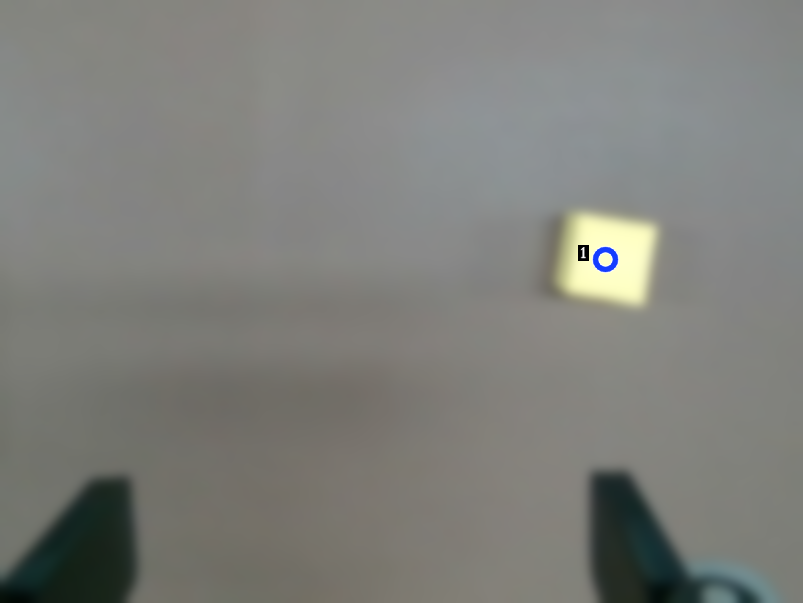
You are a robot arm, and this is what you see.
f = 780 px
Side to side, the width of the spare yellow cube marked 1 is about 6.9 cm.
